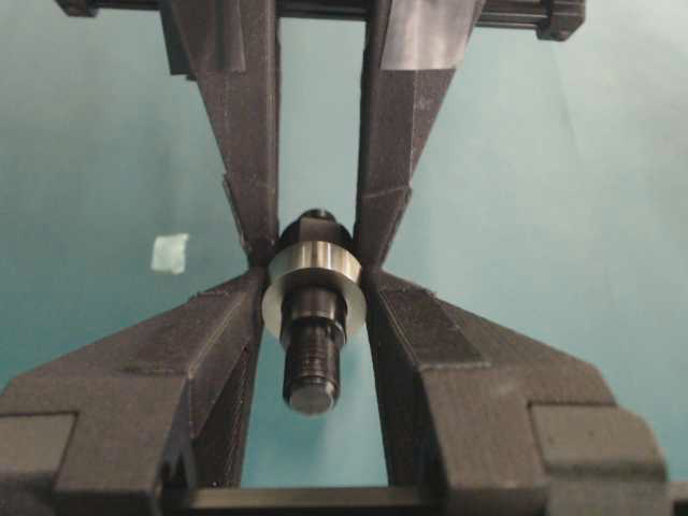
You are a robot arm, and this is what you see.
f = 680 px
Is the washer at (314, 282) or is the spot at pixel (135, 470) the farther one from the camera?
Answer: The washer at (314, 282) lies farther out.
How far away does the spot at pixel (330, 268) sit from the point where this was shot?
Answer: Somewhere near 14.6 cm.
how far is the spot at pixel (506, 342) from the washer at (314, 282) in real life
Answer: ~6.0 cm
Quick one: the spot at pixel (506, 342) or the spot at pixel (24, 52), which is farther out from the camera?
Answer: The spot at pixel (24, 52), by depth.
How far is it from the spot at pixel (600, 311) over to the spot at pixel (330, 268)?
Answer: I'd say 18.1 cm.
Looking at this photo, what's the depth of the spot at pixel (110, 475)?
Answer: The spot at pixel (110, 475) sits about 6.7 cm away.
